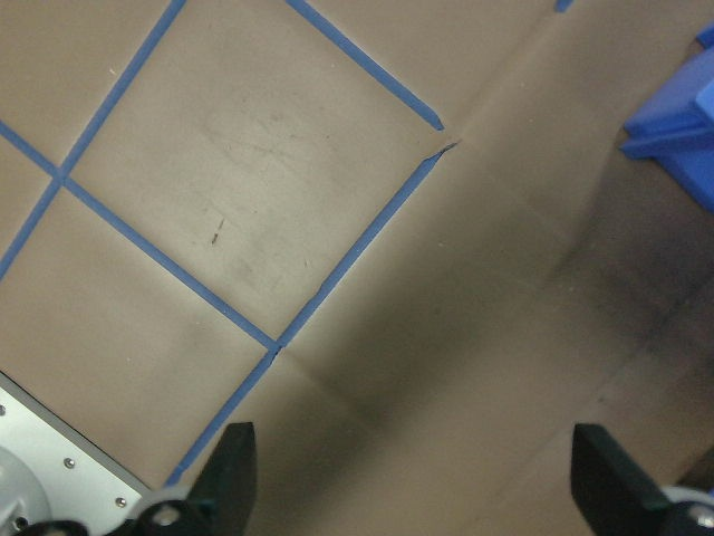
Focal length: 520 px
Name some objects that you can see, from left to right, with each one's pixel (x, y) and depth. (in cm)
- silver metal plate: [80, 482]; 48.7 cm
- blue plastic object: [674, 127]; 33.0 cm

